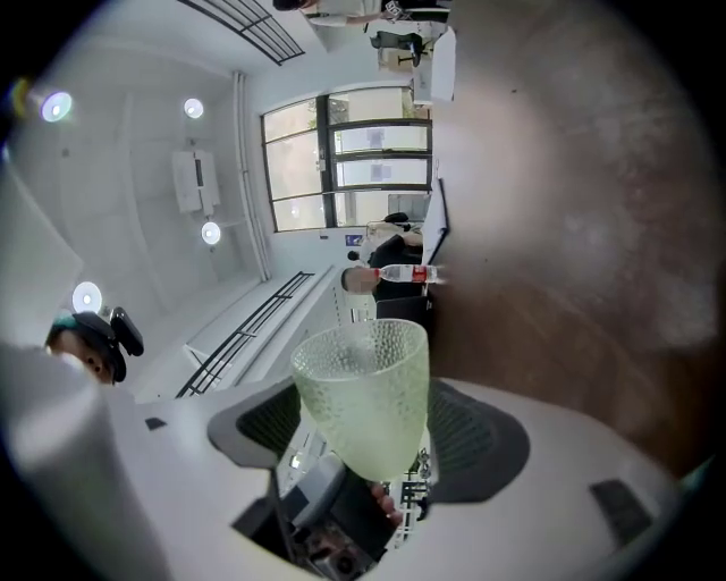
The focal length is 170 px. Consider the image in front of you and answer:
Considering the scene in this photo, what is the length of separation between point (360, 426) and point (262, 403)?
5.5cm

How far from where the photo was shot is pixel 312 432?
4.323 ft

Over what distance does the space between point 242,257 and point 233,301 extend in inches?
60.58

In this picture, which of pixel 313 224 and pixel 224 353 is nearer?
pixel 224 353

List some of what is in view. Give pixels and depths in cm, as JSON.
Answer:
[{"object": "pebbled cup", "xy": [360, 392], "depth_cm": 7.9}]

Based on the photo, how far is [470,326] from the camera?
0.298 metres

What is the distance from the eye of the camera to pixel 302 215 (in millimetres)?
4171

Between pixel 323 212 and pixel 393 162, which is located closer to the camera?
pixel 393 162

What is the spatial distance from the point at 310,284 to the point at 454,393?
3.657m

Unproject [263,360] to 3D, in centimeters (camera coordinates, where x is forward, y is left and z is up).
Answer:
(197.3, 132.4, -88.1)

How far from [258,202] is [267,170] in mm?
924

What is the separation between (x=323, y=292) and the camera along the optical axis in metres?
3.427

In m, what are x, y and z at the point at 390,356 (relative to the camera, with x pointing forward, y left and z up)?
(0.120, -0.019, -0.047)

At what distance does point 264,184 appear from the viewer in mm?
3820

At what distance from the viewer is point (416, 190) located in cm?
343.5

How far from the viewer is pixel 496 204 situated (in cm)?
20.1

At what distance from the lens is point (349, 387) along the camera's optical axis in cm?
7.9

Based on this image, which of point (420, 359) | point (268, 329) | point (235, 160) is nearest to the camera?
point (420, 359)
